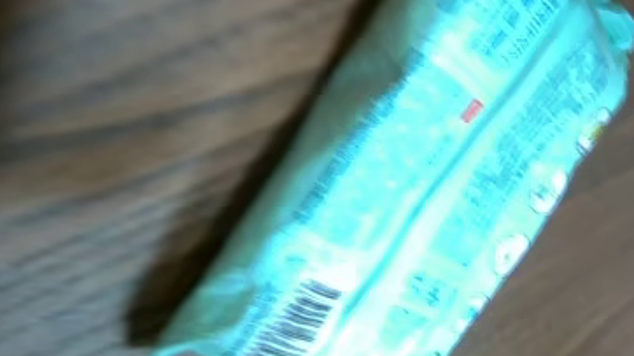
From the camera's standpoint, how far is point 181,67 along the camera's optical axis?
10.8 centimetres

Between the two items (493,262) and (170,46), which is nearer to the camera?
(170,46)

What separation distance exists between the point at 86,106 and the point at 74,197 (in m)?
0.018

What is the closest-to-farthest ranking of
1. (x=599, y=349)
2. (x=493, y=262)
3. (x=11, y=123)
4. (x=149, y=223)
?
(x=11, y=123)
(x=149, y=223)
(x=493, y=262)
(x=599, y=349)

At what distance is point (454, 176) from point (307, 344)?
4.9 cm

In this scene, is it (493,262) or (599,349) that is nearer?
(493,262)

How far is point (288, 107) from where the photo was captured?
0.403 feet

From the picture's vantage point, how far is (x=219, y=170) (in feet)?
0.394

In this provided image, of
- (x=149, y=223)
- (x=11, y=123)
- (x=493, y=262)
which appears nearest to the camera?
(x=11, y=123)

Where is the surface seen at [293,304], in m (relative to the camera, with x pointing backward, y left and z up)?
(-0.119, 0.005, -0.026)

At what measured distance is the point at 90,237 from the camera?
11.1cm

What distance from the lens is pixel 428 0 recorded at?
4.28 inches

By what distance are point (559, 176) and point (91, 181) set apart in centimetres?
11.1

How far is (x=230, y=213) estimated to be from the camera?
4.94 inches

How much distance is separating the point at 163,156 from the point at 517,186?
0.083 m

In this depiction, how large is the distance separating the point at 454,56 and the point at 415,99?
1.1cm

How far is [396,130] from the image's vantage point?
0.370 feet

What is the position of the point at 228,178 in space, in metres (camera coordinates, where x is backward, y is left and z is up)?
(-0.122, 0.019, 0.000)

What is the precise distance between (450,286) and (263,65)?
0.070 metres

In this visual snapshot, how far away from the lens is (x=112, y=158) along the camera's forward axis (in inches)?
4.22

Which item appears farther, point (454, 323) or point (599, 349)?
point (599, 349)

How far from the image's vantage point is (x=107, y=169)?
10.8 cm

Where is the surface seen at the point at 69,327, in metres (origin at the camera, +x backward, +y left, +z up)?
(-0.115, 0.050, -0.030)
